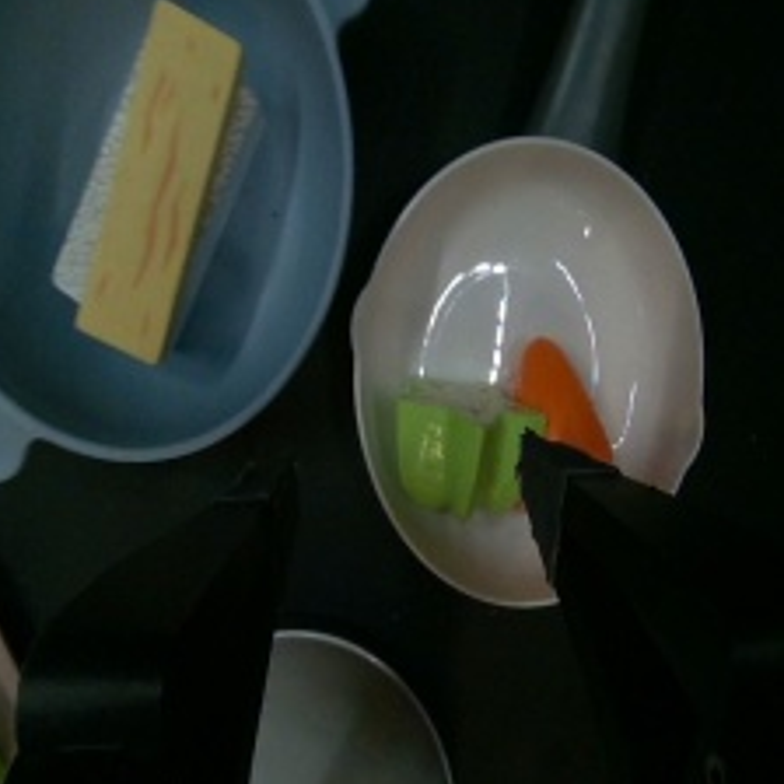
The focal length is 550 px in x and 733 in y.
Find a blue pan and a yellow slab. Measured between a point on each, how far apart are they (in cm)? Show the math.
Blue pan: pixel (33, 57), depth ~ 17.3 cm
Yellow slab: pixel (190, 71), depth ~ 15.6 cm
Difference across the image ~ 5.7 cm
Depth difference = 17.3 - 15.6 = 1.7 cm
Total distance = sqrt(difference across the image**2 + depth difference**2) = sqrt(5.7**2 + 1.7**2) = 5.9 cm
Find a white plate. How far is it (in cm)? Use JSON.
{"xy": [512, 243], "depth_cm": 20.6}
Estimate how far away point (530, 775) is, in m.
0.227
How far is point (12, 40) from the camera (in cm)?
16.7
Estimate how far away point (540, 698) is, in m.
0.224
